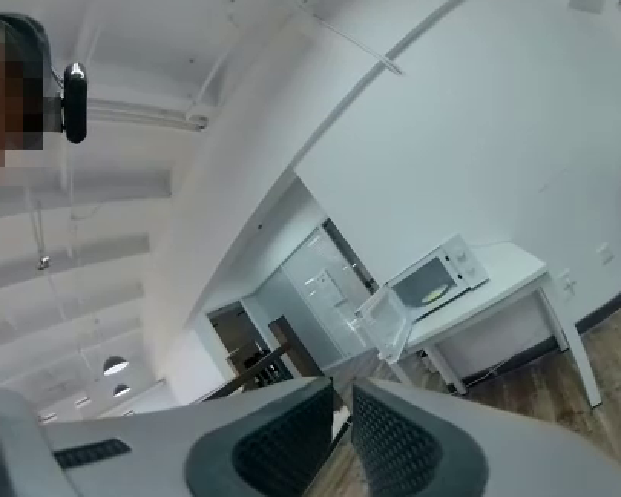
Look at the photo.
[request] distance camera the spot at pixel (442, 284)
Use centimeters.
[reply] approx. 100.5 cm
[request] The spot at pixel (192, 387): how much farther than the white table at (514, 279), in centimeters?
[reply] approx. 401.7 cm
